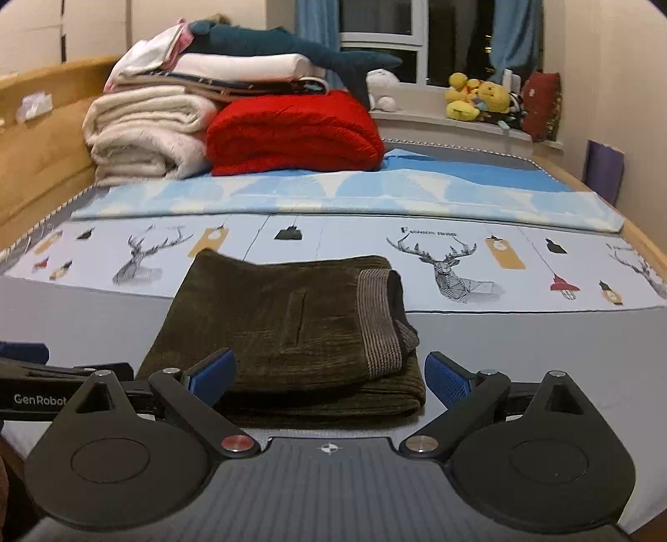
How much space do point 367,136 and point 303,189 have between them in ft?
0.890

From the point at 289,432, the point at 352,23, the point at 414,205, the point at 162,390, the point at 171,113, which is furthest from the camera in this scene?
the point at 352,23

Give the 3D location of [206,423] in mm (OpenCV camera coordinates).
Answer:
(-28, 33, 63)

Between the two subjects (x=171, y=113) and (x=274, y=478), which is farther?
(x=171, y=113)

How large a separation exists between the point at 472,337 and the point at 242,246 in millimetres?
455

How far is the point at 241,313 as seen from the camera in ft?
1.244

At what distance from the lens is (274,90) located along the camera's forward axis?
883 mm

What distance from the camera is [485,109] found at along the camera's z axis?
122.4 cm

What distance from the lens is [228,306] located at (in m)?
0.388

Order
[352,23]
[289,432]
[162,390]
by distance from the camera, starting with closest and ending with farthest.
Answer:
[162,390] → [289,432] → [352,23]

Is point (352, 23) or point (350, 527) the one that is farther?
point (352, 23)

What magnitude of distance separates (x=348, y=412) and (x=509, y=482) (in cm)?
25.3

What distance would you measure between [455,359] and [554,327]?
19.9cm

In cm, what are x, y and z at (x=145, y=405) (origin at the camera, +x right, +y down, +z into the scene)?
(-5.4, 3.7, 7.6)

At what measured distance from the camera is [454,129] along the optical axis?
1255 mm

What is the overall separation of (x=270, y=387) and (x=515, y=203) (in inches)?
33.18

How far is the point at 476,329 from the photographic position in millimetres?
404

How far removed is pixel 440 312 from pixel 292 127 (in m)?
0.702

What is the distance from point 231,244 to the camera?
2.026ft

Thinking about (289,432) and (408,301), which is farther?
(408,301)

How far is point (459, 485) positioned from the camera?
43mm

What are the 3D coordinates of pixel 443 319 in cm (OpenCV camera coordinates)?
(16.5, 5.8, 42.6)

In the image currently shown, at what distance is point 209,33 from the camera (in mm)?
834
